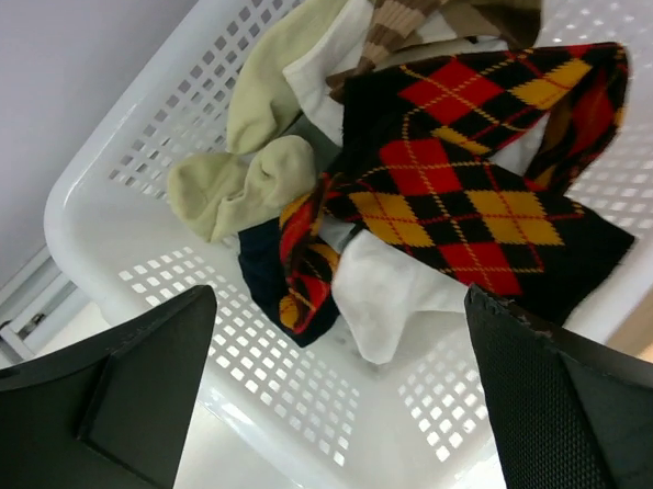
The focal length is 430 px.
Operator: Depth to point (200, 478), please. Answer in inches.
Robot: 12.9
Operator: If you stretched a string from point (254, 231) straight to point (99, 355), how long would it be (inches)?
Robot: 8.7
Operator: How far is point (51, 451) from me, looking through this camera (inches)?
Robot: 2.7
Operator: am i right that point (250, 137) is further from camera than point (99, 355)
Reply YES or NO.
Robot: YES
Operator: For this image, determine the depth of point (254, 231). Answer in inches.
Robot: 12.0
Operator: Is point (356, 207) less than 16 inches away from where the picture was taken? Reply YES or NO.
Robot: YES
